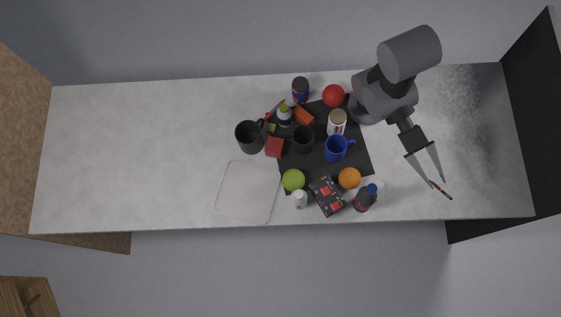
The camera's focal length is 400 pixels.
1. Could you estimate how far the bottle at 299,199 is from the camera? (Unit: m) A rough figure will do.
1.3
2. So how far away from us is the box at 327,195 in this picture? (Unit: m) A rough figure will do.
1.3
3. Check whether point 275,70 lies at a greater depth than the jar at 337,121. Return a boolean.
True
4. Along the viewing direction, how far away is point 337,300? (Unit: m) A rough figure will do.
2.1
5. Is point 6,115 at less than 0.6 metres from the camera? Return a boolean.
False
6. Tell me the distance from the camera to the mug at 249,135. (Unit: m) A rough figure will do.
1.5
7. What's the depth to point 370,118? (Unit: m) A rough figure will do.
1.4
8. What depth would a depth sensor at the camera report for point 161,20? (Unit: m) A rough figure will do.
2.7
